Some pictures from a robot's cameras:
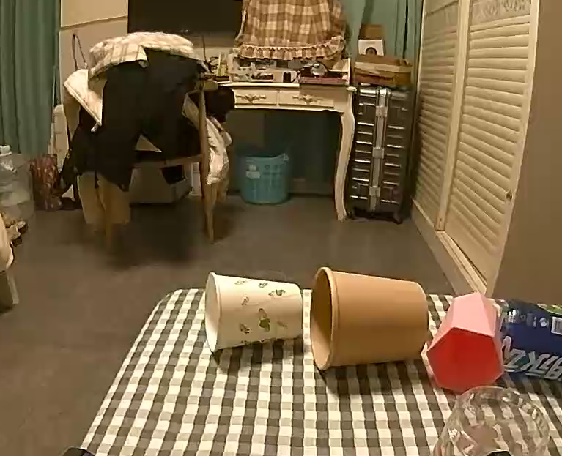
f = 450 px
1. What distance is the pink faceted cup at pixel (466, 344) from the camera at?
Maybe 1 ft.
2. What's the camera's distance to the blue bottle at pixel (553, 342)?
About 1 ft from the camera.
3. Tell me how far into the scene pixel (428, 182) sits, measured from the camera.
Depth: 7 ft.
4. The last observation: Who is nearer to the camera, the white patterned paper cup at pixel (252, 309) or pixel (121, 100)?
The white patterned paper cup at pixel (252, 309).
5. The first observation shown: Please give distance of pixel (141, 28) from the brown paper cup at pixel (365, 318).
They're about 9 ft apart.
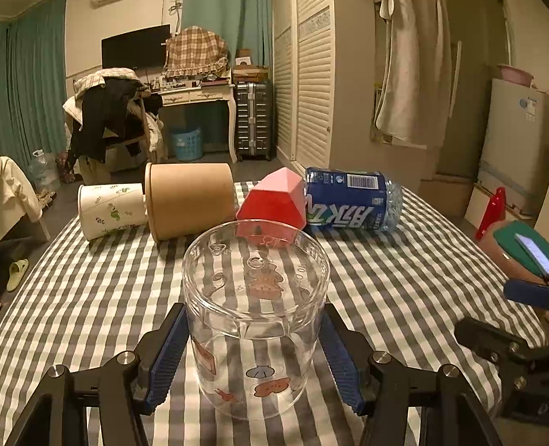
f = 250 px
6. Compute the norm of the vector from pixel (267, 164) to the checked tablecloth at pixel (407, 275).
They're about 7 ft apart.
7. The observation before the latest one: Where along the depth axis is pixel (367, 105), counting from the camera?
Its depth is about 7 ft.
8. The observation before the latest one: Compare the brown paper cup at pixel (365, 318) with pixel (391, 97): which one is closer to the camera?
Going with the brown paper cup at pixel (365, 318).
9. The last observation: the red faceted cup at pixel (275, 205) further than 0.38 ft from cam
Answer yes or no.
yes
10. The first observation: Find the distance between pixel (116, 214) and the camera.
Roughly 6 ft.
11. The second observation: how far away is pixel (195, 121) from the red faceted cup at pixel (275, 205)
I'd say 8 ft.
